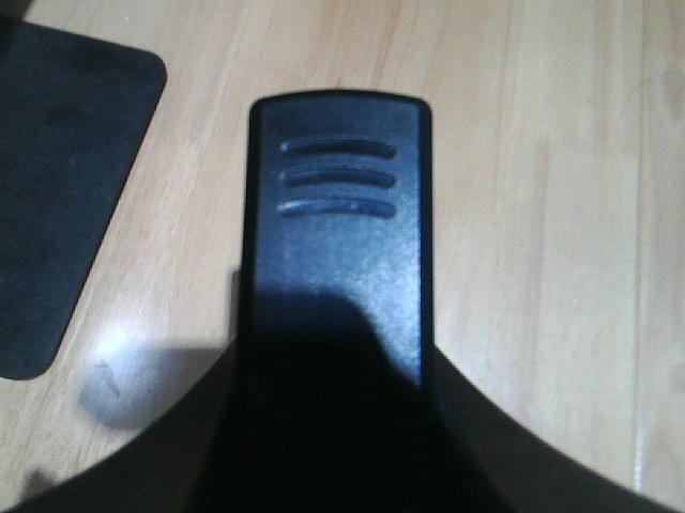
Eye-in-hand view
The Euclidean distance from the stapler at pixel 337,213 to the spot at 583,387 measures 7.9 inches.
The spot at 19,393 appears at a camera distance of 9.1 inches.
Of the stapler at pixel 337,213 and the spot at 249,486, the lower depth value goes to the spot at 249,486.
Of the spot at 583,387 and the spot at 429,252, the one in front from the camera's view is the spot at 429,252.
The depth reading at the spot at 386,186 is 3.7 inches.
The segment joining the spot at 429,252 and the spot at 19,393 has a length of 8.5 inches.
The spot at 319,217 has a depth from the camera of 3.6 inches.
